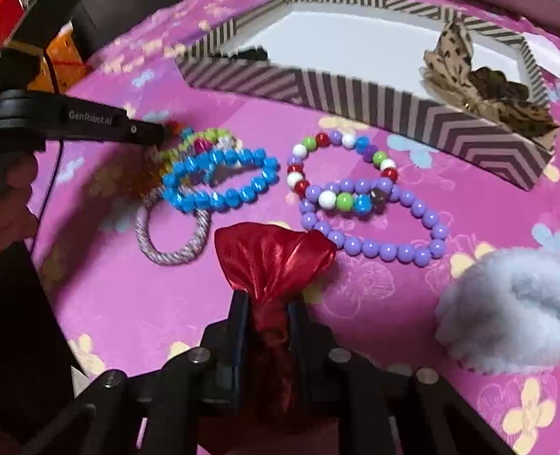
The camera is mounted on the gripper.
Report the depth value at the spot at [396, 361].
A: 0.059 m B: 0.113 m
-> B
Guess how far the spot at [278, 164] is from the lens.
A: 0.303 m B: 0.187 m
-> B
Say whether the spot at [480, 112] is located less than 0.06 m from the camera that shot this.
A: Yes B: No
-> B
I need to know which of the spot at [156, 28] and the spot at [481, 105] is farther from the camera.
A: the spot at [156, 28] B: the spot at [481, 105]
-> A
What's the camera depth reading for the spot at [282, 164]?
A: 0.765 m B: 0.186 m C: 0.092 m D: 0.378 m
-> B
